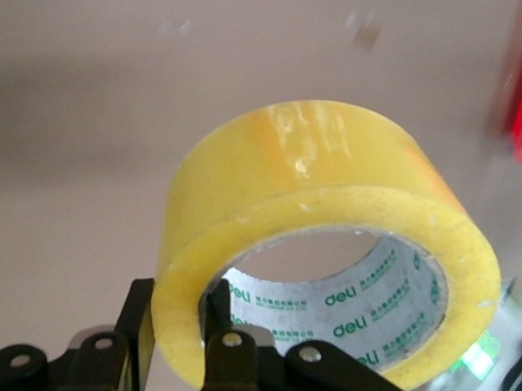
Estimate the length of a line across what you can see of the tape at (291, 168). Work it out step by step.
Real size ≈ 9.6 cm
Opposite edges: (162, 241), (490, 247)
Apparent size = √((490 - 162)² + (247 - 241)²) = 328 px
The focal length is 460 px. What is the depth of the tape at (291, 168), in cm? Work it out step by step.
Depth = focal length × real size / apparent size = 460 × 9.6 / 328 = 13.5 cm
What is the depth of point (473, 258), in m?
0.133
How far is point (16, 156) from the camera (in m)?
0.435
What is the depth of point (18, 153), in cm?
43.5
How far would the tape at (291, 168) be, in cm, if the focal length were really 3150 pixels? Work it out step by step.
Depth = focal length × real size / apparent size = 3150 × 9.6 / 328 = 92.2 cm
